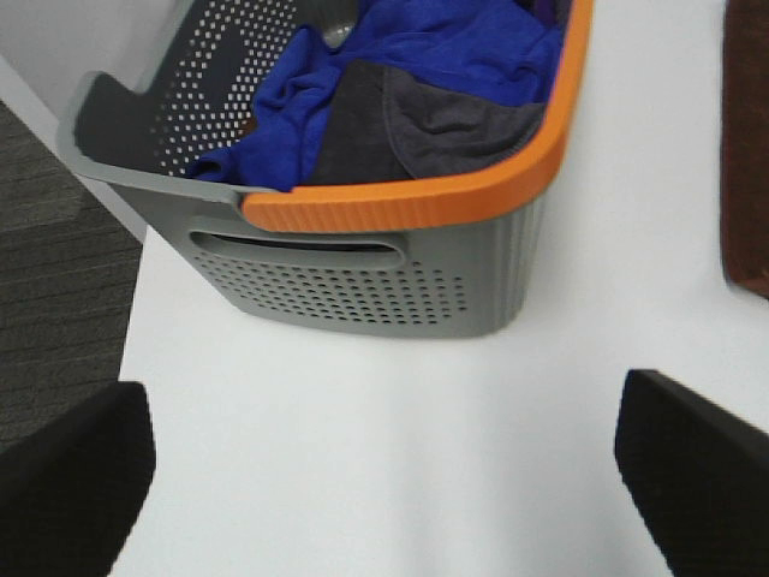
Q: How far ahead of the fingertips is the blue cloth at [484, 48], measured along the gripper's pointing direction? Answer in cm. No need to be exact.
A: 41cm
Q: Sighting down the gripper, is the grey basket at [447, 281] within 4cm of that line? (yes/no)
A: no
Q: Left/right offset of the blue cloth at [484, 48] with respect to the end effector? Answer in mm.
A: 89mm right
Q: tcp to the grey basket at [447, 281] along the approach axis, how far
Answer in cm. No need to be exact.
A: 21cm
